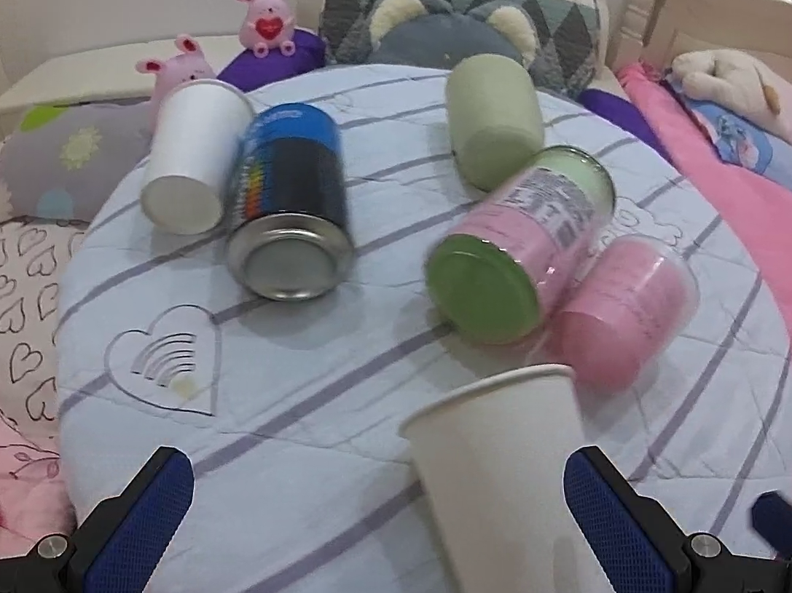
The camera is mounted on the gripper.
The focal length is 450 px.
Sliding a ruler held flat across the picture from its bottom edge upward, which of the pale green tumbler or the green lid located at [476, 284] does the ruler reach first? The green lid
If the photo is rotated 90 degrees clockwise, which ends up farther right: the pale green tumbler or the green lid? The pale green tumbler
